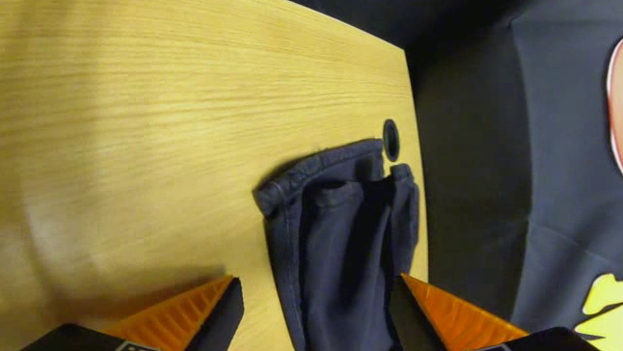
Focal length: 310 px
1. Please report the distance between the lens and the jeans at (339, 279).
About 21.1 cm
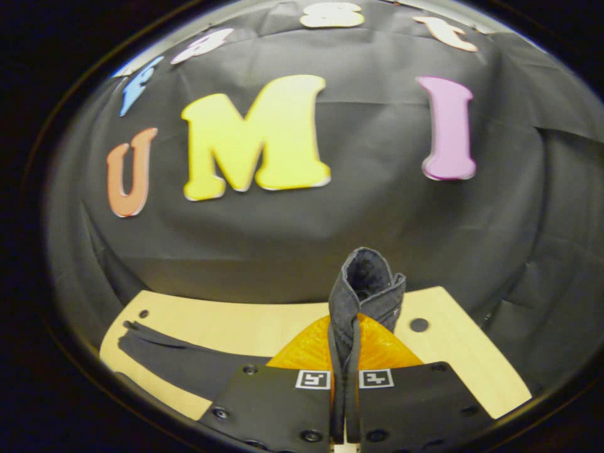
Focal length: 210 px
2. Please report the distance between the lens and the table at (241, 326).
About 46.1 cm
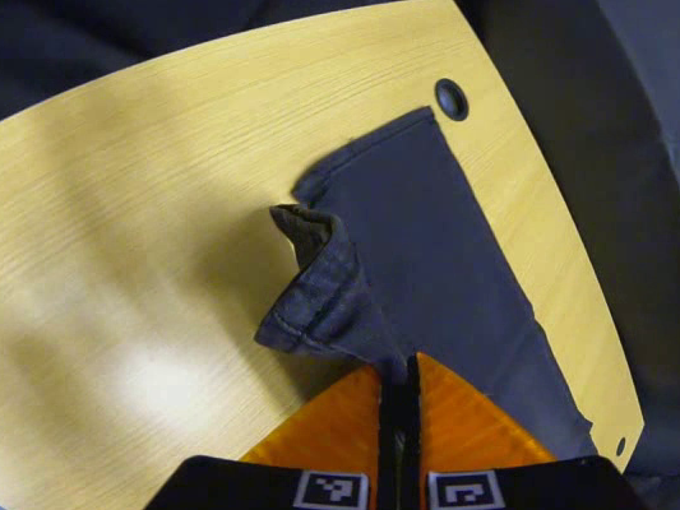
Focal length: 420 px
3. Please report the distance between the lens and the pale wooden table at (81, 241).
About 20.2 cm
